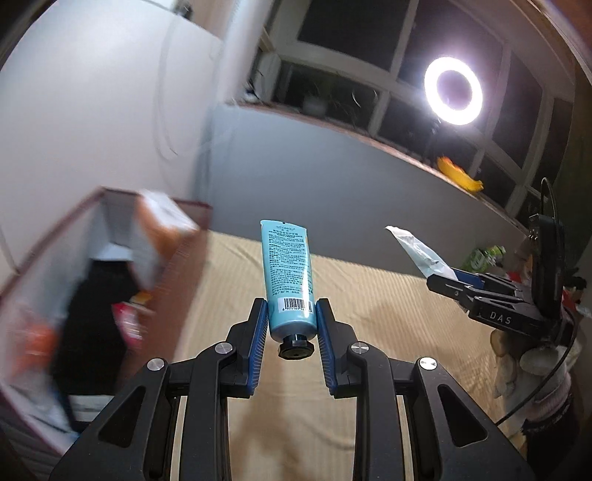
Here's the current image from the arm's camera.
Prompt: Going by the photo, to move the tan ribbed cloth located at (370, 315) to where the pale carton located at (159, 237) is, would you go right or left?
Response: left

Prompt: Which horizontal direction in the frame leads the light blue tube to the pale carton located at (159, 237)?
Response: left

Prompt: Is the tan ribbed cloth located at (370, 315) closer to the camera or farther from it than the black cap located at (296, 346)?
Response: farther

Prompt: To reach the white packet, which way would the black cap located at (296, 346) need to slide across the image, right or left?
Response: right

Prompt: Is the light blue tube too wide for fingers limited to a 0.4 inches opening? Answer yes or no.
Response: Yes

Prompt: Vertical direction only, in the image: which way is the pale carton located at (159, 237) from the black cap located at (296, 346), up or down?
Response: up

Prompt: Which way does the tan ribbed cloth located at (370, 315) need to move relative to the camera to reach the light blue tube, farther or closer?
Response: closer

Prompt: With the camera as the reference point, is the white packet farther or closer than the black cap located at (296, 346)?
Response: farther

